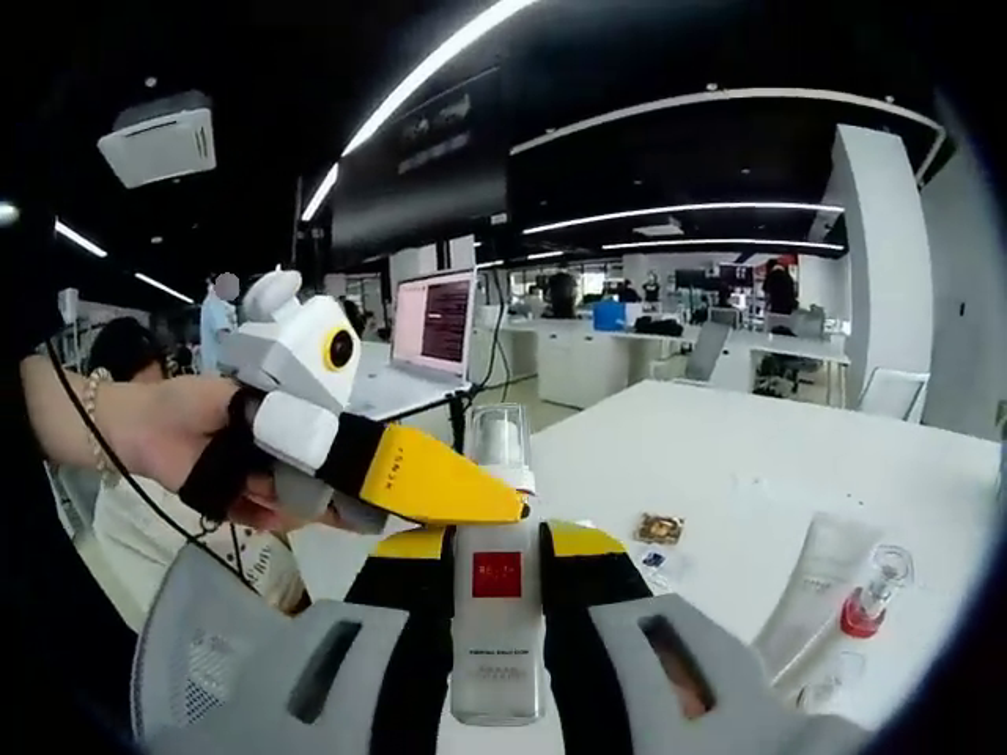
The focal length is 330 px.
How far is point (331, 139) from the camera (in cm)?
208.6
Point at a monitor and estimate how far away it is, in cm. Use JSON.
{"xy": [431, 334], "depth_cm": 75.0}
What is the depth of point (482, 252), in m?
5.408
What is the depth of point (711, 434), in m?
0.636
